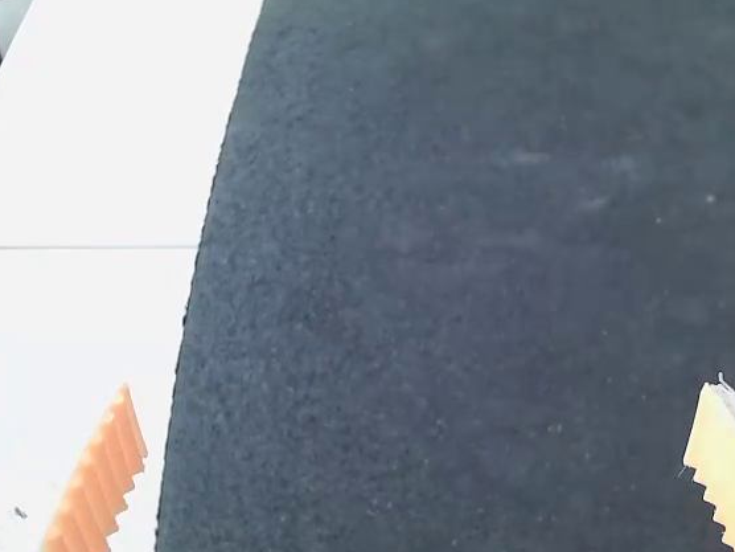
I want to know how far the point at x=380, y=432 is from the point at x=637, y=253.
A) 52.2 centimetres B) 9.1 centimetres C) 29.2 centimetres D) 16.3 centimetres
D

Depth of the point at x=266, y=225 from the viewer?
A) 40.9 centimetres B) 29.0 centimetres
A

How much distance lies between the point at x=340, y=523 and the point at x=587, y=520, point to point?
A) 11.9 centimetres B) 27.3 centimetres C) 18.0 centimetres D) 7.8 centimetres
A

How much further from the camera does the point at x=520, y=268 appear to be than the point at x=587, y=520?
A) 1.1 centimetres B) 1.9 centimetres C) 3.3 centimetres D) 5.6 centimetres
D

